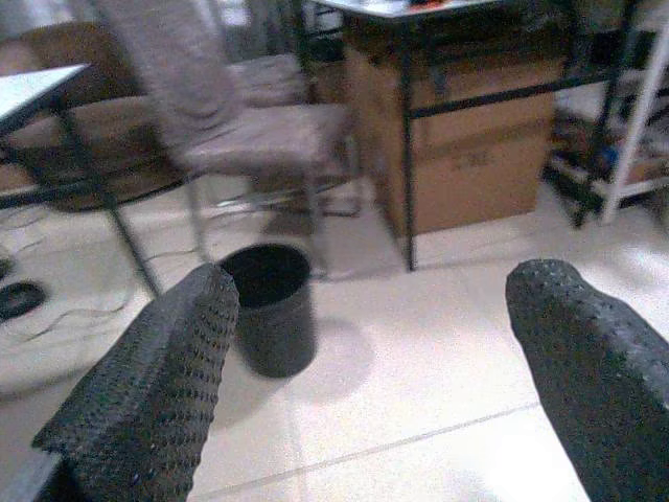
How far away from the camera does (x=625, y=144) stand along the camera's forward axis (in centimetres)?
115.5

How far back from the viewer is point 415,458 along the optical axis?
2.642 ft

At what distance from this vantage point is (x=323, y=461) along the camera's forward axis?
2.693 ft

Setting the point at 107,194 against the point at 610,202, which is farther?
the point at 610,202

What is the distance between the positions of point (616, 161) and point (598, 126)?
0.678 feet

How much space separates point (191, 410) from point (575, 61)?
1267 mm

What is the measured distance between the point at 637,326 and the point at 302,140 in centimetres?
102.4

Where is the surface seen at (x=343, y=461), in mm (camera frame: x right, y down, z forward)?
(11, 407, 817)

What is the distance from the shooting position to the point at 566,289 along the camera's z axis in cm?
7.8

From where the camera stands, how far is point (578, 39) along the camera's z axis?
1031 mm

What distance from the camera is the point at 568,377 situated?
0.074 metres

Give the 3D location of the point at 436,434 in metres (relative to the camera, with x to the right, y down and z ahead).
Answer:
(0.194, 0.362, 0.835)

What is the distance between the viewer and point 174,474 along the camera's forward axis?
66 mm

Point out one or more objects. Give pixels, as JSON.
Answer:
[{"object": "bin", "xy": [271, 307]}]

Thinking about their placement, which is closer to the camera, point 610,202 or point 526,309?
point 526,309

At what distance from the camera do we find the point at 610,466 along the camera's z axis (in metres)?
0.067

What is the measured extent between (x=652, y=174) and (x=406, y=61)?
0.859 m

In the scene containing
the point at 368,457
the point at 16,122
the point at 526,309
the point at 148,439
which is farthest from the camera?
the point at 368,457
